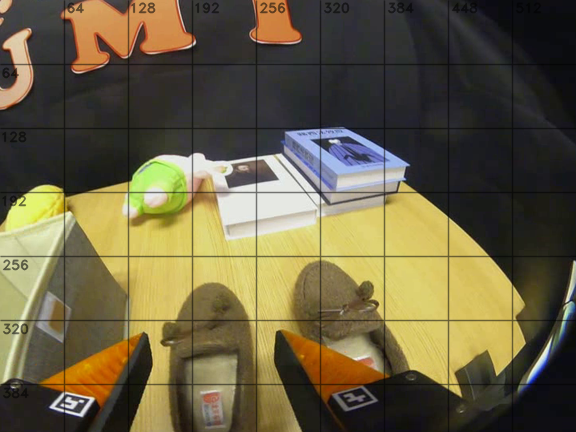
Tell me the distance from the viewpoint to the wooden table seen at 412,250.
16.0 inches
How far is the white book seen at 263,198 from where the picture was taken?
18.5 inches
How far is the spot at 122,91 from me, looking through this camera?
21.0 inches
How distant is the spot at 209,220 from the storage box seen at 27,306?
14.6 inches
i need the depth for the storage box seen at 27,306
4.1 inches
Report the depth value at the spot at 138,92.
21.9 inches
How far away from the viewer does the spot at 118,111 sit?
22.1 inches
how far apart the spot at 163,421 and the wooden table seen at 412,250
17.3 inches
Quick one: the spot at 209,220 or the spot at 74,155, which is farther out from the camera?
the spot at 74,155
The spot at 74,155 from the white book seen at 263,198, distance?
24.1 inches
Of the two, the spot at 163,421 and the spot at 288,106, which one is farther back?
the spot at 288,106
